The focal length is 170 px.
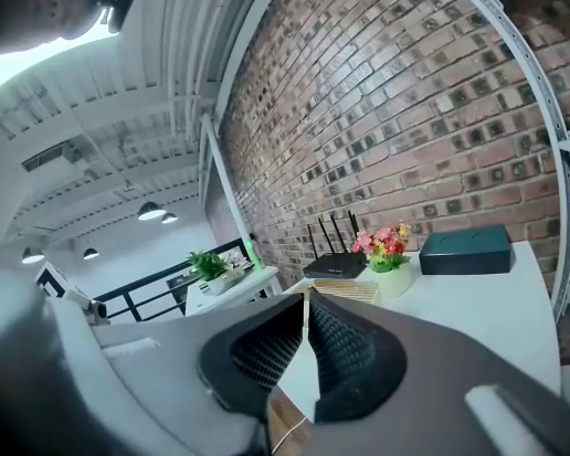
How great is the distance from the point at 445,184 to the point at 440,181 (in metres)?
0.02

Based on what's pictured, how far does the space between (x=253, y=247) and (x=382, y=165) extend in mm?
889

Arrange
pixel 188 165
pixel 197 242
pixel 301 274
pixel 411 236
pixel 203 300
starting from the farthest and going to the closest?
pixel 197 242
pixel 188 165
pixel 301 274
pixel 203 300
pixel 411 236

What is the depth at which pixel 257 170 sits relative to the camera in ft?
4.29

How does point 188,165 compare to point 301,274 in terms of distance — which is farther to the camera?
point 188,165

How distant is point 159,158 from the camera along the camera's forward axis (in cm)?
268.9

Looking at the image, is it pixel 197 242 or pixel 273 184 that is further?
pixel 197 242

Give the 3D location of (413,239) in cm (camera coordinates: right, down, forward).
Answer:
(46.2, 4.8, 49.8)

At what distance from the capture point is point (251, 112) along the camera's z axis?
1.08m

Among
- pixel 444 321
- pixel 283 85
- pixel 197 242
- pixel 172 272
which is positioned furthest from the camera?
pixel 197 242

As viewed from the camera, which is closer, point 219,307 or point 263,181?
point 219,307

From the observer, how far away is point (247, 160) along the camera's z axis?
4.612 feet

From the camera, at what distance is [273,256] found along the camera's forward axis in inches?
67.02

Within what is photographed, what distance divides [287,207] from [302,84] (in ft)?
2.42

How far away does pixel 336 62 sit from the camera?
45.5 cm

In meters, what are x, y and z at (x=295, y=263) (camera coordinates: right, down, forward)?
(0.082, 0.288, 1.349)

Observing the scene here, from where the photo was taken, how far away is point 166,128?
194.8 cm

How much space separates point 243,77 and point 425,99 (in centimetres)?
128.6

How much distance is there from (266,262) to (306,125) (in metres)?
1.55

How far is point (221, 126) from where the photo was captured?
1690 millimetres

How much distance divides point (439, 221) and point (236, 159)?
170.4 cm

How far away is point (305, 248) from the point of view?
114.0 centimetres

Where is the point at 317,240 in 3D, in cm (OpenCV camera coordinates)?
(19.4, 7.5, 99.0)
